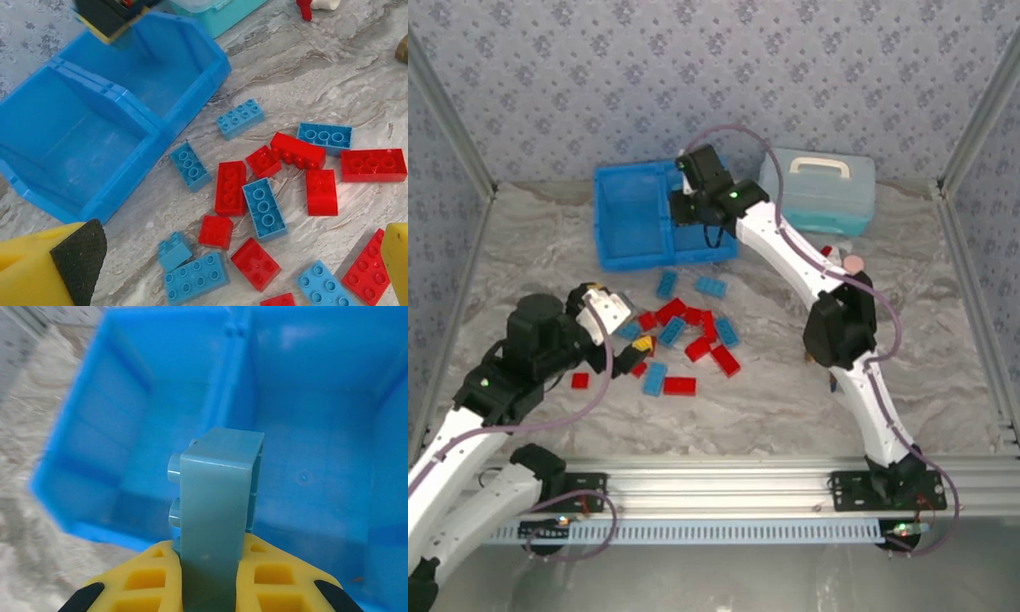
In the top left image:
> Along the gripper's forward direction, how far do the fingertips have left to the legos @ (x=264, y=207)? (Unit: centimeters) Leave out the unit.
18.6
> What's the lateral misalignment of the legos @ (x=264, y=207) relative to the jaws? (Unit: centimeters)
2.8 to the right
